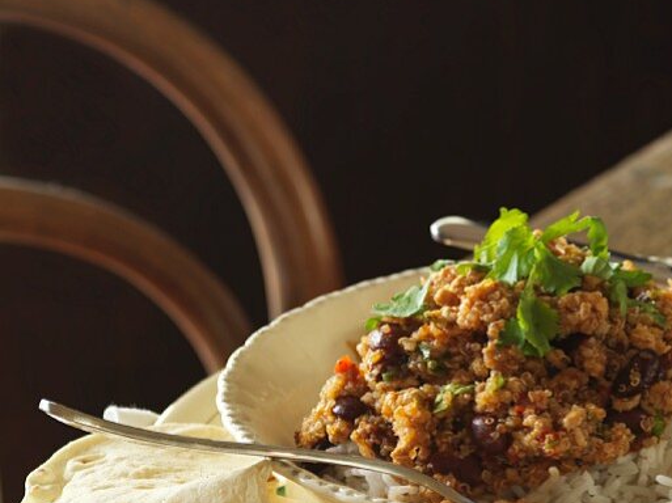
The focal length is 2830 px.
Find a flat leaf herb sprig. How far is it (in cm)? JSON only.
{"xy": [535, 277], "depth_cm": 92.0}
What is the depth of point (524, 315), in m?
0.909
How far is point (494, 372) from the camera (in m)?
0.908
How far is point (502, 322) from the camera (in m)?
0.916
